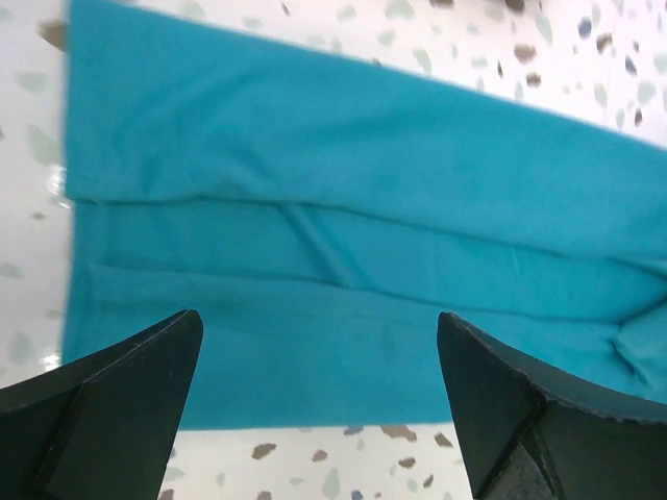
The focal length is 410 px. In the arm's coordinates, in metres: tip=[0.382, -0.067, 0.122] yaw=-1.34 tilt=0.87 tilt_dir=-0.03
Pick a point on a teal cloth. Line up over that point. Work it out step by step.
Teal cloth: at (320, 202)
Going straight down, the gripper lands at: (274, 291)
Error right in the image ~ 0.026 m
Error up in the image ~ 0.054 m
Image right, in the arm's axes = (cos(yaw), sin(yaw)) = (cos(-1.34), sin(-1.34)) = (0.229, -0.973)
Image up, in the arm's axes = (-sin(yaw), cos(yaw)) = (0.973, 0.229)
Move = error right * image right + error up * image up = 0.026 * (0.229, -0.973) + 0.054 * (0.973, 0.229) = (0.058, -0.013) m
New position = tip + move = (0.382, -0.067) + (0.058, -0.013) = (0.440, -0.080) m
Distance to move = sqrt(0.058**2 + (-0.013)**2) = 0.059 m
Lined up before moving (within 0.02 m)? 0.059 >= 0.02, so no
